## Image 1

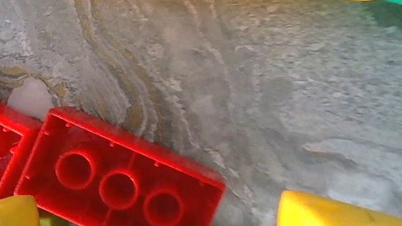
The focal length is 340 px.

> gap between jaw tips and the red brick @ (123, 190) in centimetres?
~2.5 centimetres
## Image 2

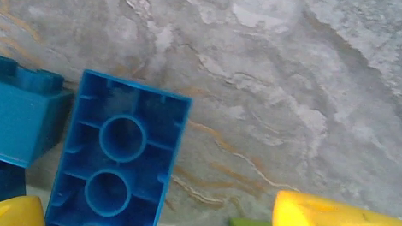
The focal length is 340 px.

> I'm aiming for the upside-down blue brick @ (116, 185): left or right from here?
left
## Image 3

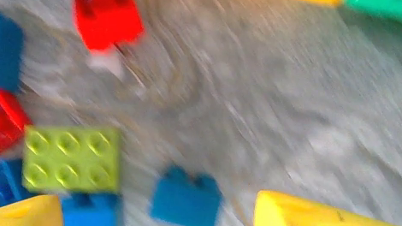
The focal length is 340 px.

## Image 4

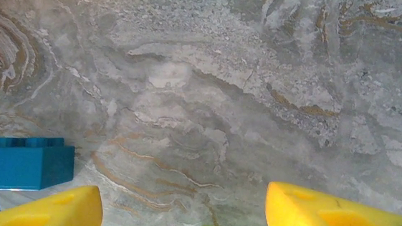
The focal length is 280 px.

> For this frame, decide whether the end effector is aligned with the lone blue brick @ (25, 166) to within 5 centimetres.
no
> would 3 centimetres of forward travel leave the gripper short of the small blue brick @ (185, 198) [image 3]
yes
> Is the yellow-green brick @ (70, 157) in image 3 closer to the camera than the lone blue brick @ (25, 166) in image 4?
no
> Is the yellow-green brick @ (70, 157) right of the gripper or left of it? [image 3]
left
